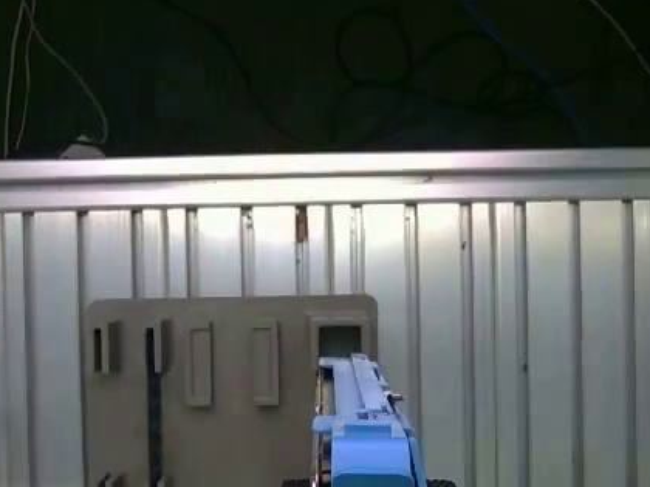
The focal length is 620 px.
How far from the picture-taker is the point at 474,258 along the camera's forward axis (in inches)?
17.55

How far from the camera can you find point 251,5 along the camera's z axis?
127.5 centimetres

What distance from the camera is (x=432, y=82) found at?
4.171 feet

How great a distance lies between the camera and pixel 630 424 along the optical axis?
17.30 inches

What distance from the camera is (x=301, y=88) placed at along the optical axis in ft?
4.168

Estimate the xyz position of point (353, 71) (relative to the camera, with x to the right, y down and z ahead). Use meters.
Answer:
(0.058, -0.350, 1.271)

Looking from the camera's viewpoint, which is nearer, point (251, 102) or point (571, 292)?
point (571, 292)

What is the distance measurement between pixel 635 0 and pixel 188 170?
120.4 cm

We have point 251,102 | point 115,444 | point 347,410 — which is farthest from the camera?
point 251,102

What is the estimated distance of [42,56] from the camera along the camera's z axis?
1.279m

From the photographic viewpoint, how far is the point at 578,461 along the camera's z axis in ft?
1.437

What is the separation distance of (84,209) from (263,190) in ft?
0.430

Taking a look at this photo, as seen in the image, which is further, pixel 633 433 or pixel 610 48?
pixel 610 48

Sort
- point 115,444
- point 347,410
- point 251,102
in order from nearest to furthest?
point 347,410 < point 115,444 < point 251,102

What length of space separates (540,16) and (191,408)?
116.1 centimetres

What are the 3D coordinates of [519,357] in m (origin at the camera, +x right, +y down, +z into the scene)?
(0.142, 0.084, 0.445)

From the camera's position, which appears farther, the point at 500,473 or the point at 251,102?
the point at 251,102

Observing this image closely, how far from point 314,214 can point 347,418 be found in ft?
0.961

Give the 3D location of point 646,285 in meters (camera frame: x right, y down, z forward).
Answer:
(0.234, 0.031, 0.445)

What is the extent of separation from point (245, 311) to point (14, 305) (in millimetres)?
169

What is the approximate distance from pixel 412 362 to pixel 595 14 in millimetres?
1119

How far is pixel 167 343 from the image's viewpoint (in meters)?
0.429

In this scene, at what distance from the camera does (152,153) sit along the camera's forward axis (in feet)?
4.168
